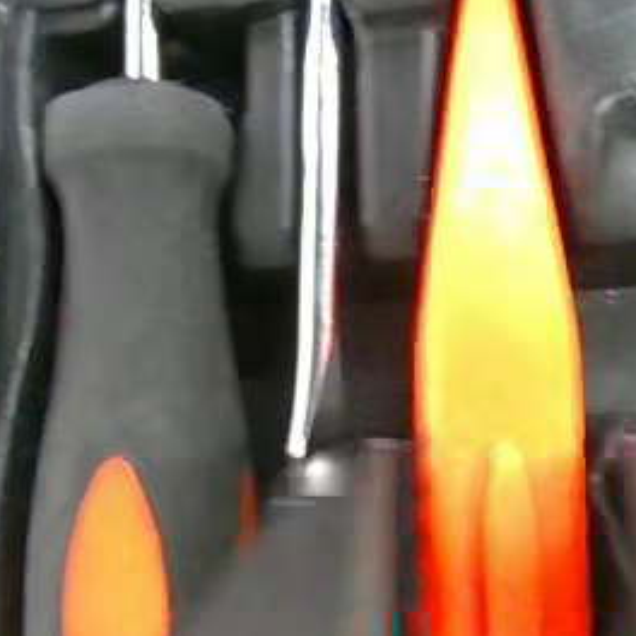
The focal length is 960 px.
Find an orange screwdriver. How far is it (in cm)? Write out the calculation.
Location: (497, 466)
Edges: (418, 451), (585, 444)
Span in the image = √((585 − 418)² + (451 − 444)²) = 167 px
True span ≈ 1.7 cm
Distance from the camera = focal length × true span / span in the image = 960 × 1.7 / 167 = 9.8 cm
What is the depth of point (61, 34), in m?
0.115
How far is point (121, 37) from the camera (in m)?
0.115
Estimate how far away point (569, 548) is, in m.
0.093
